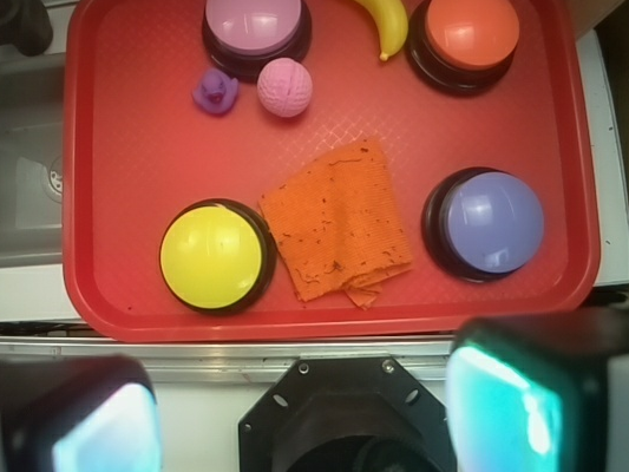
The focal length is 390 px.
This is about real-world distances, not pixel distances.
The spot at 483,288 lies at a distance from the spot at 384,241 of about 93 mm.
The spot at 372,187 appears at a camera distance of 283 mm.
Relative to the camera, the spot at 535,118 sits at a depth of 314 mm.
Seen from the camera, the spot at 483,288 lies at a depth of 301 mm.
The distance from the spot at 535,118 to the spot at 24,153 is 423 mm.
